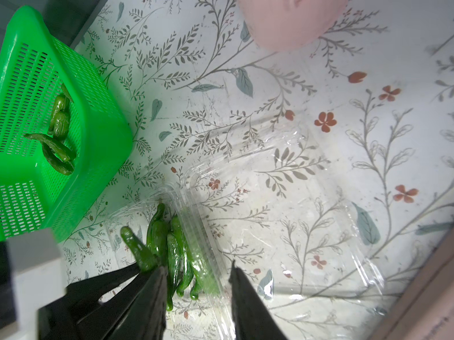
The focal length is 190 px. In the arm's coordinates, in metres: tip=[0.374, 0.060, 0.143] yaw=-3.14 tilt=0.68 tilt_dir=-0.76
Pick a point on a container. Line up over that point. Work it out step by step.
Container: pixel (232, 222)
Where the gripper would land: (263, 217)
Offset right in the image: about -0.036 m
Offset up in the image: about -0.011 m
Image right, in the arm's axes = (cos(yaw), sin(yaw)) = (cos(-3.14), sin(-3.14)) = (-1.000, -0.002)
Image up, in the arm's axes = (-sin(yaw), cos(yaw)) = (0.002, -1.000)
Move = offset right * image right + offset up * image up = -0.036 * (-1.000, -0.002) + (-0.011) * (0.002, -1.000) = (0.036, 0.011) m
New position = tip + move = (0.374, 0.060) + (0.036, 0.011) = (0.410, 0.071) m
Length of the move = sqrt(0.036^2 + 0.011^2) = 0.038 m
Lined up before moving (within 0.02 m)? 0.038 >= 0.02, so no
